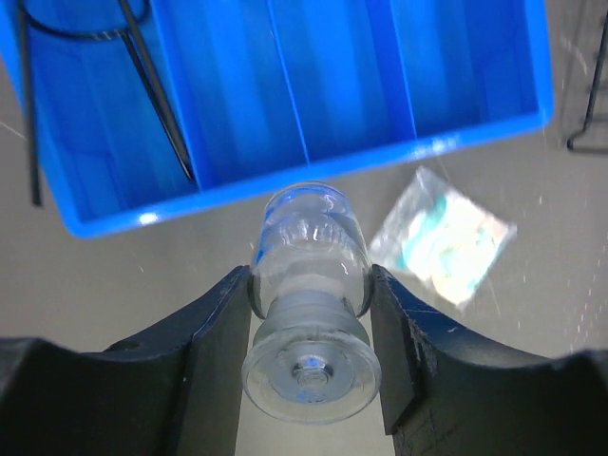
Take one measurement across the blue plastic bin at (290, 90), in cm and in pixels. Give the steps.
Real span ≈ 34.4 cm
Edges: (39, 138), (544, 17)
Span in pixels = √((544 - 39)² + (138 - 17)²) = 519 px
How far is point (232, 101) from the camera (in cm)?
31.8
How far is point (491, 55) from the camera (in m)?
0.29
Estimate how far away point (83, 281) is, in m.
0.34
